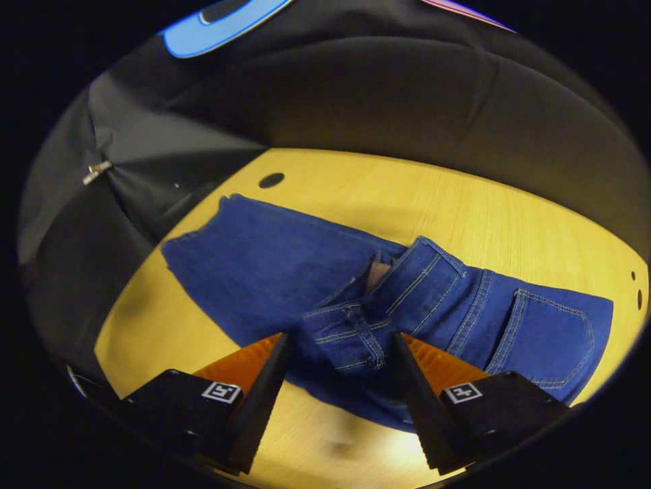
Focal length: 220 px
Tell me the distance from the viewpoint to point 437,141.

approx. 26.6 centimeters

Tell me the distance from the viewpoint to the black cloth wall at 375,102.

approx. 24.1 centimeters

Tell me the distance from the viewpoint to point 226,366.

approx. 9.2 centimeters

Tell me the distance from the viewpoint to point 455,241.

approx. 23.6 centimeters

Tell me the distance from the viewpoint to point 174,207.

approx. 44.5 centimeters

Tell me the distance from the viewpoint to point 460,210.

approx. 25.8 centimeters

